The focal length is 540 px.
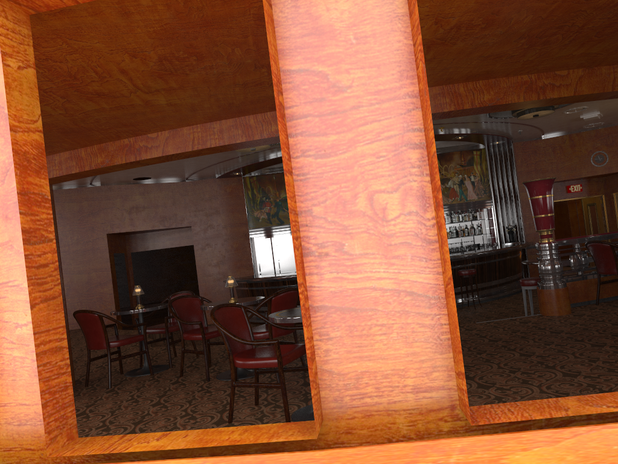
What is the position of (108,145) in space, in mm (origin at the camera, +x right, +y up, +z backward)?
(-1704, 793, -4545)

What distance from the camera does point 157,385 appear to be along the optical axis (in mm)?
5232

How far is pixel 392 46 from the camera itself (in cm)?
165

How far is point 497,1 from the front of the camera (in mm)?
2661

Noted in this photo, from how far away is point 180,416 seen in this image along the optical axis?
408cm

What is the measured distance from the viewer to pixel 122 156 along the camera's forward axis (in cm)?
450

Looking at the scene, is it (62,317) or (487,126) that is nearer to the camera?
(62,317)

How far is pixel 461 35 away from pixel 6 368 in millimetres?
2786

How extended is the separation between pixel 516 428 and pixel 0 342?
1722 mm

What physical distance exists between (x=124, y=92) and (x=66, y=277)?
981 cm

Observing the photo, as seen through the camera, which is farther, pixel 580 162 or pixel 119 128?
pixel 580 162

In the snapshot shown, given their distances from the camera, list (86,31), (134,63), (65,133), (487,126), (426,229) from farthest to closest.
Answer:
(487,126) → (65,133) → (134,63) → (86,31) → (426,229)

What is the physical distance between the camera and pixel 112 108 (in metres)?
3.61

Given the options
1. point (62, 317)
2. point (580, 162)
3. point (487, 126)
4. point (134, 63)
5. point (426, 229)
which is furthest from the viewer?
point (580, 162)

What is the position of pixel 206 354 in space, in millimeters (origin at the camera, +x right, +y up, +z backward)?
(-995, -1110, -5177)

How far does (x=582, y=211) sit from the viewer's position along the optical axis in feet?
49.0

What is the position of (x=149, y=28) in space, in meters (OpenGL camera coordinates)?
(-0.74, 0.98, -2.48)

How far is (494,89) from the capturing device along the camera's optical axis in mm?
4056

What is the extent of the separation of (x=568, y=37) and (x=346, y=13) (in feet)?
7.58

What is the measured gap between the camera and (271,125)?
13.8ft

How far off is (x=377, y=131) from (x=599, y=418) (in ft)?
3.55

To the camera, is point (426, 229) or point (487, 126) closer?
point (426, 229)

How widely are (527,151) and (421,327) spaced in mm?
13181
